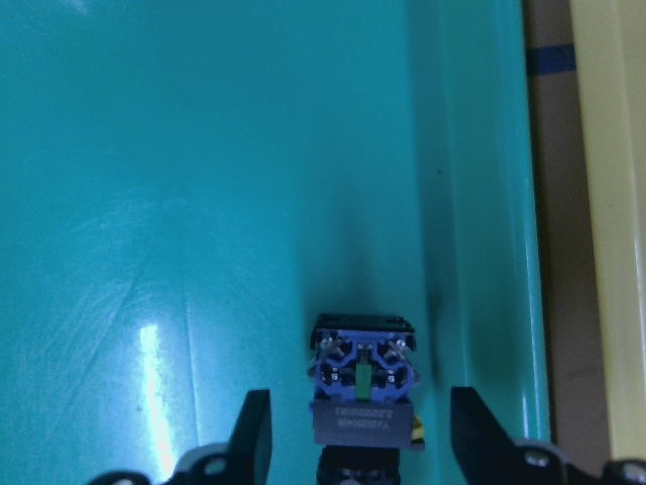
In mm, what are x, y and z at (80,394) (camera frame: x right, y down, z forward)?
(-97, 60, 185)

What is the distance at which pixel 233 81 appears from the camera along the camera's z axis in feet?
0.582

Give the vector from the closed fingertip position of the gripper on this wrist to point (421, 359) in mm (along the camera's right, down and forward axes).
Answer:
(25, -13, 19)

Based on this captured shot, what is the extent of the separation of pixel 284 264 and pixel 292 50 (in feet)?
0.265

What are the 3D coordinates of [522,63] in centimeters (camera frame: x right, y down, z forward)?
(6.4, -5.8, 15.2)

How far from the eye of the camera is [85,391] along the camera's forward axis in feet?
0.607

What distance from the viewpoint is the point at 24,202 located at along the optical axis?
18.2 cm

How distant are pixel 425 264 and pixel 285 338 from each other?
61 millimetres

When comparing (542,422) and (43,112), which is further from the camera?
(43,112)

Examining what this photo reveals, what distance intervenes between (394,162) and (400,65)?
0.036 metres

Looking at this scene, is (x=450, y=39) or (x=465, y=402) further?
(x=450, y=39)

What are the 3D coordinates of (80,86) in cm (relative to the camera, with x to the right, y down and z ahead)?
(-9.4, -6.0, 17.9)

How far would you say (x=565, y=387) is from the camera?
0.179m

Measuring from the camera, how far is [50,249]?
182 mm

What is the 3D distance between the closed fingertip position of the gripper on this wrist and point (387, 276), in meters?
0.050

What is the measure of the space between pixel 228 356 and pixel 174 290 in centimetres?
3.3

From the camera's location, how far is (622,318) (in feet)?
0.485

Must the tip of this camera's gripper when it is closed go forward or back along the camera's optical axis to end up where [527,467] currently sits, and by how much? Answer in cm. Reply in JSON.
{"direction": "back", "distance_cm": 5.5}

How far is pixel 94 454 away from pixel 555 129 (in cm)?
21.8

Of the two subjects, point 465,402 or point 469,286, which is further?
point 469,286

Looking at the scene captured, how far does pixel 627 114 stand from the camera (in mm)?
145

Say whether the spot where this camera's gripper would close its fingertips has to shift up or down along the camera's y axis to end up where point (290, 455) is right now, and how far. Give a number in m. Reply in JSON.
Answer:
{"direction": "down", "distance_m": 0.025}

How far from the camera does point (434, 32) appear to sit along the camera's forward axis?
0.174 metres

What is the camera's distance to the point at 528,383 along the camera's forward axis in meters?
0.155

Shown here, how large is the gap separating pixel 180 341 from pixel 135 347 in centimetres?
1.8
